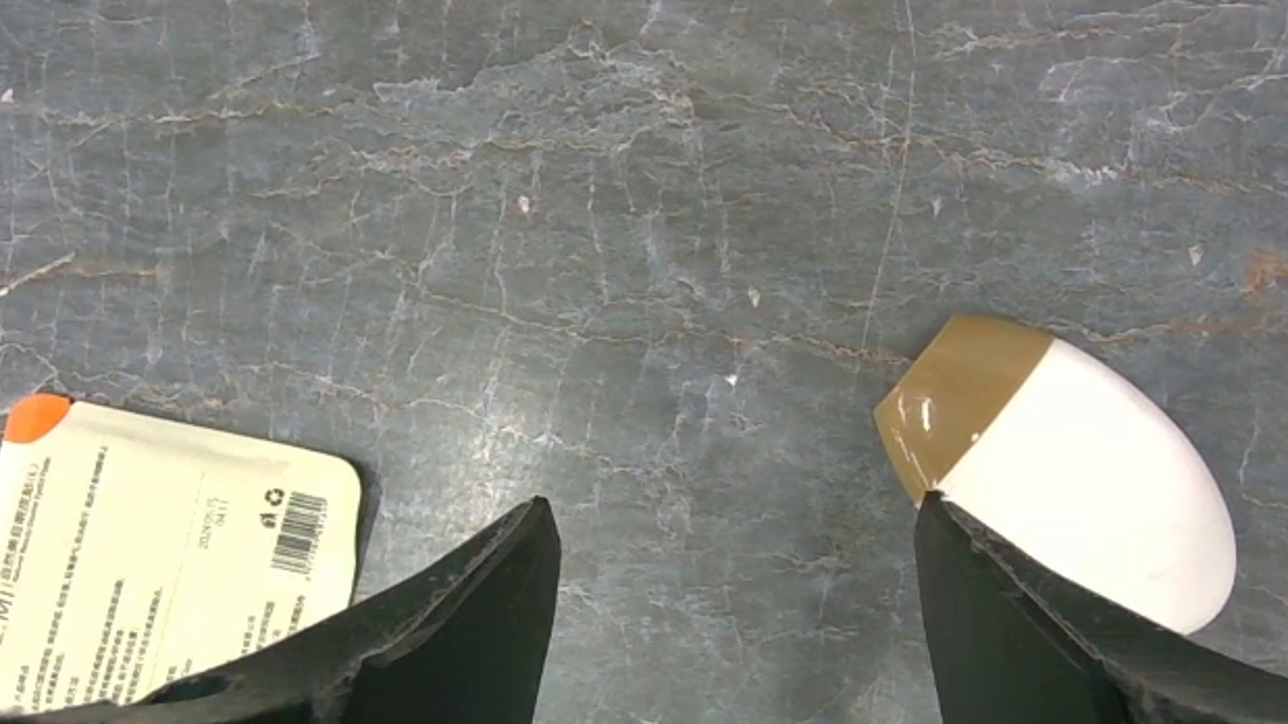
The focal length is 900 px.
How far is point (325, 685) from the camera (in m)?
0.074
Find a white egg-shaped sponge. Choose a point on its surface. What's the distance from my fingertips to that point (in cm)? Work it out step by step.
Where the fingertips would meet: pixel (735, 520), depth ≈ 15.0 cm
White egg-shaped sponge: pixel (1097, 481), depth ≈ 22.2 cm
Forward = object depth - fingertip depth = 22.2 - 15.0 = 7.2 cm
Right of the fingertips ≈ 8.9 cm
Down from the fingertips ≈ -0.1 cm
Straight-line distance = sqrt(forward^2 + right^2 + down^2) = sqrt(7.2^2 + 8.9^2 + (-0.1)^2) = 11.4 cm
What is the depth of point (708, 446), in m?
0.253
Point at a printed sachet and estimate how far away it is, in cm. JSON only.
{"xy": [138, 564], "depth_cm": 25.6}
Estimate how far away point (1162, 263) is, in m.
0.249
